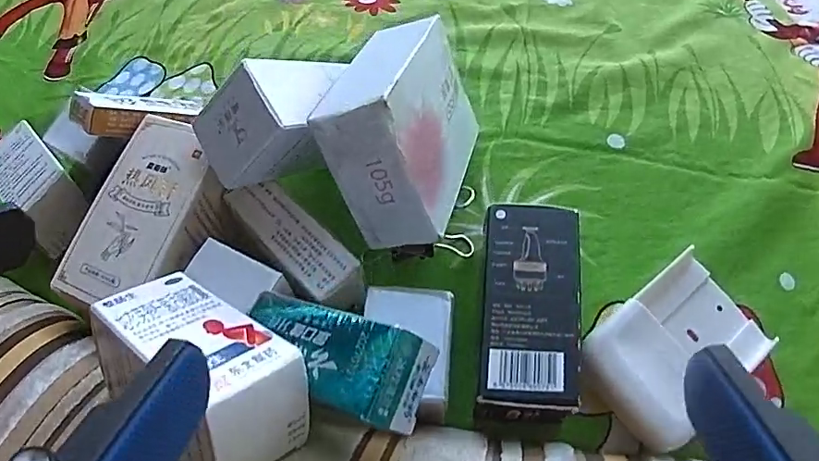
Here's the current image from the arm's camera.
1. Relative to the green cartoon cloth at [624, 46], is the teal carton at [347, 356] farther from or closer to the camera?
Closer
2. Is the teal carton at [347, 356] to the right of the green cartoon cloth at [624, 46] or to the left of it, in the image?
Left
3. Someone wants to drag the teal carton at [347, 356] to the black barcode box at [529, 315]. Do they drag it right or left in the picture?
Right
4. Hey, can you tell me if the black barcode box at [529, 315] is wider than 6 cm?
No
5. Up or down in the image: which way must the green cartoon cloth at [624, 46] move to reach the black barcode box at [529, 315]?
Down
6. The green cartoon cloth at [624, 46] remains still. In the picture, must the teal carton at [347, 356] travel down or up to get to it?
Up
